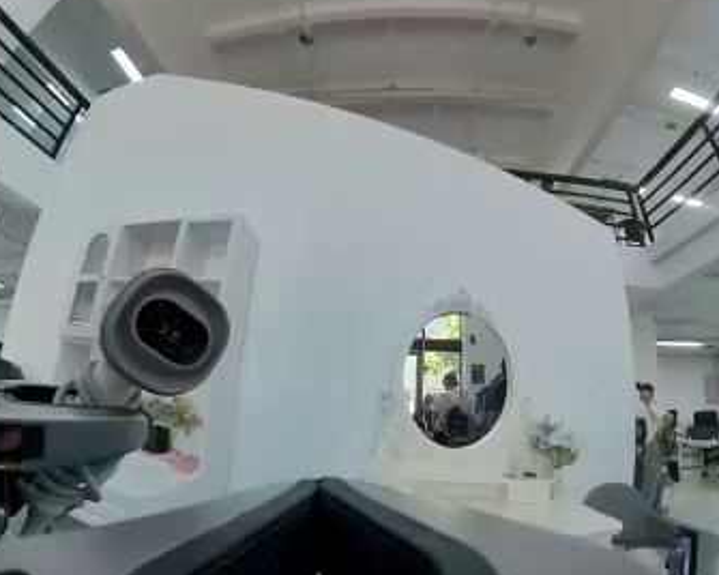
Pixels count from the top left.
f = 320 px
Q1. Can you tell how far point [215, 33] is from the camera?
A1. around 151.0 in

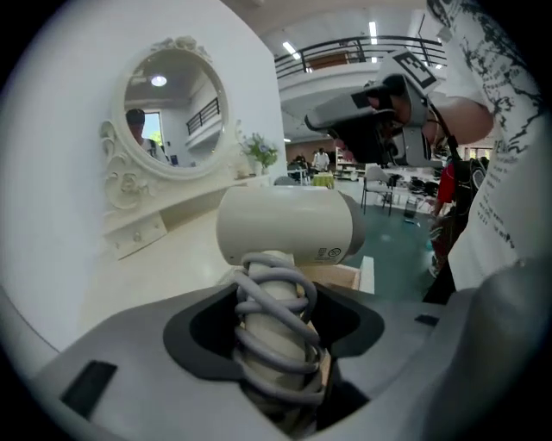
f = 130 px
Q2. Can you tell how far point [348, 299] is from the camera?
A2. around 2.1 in

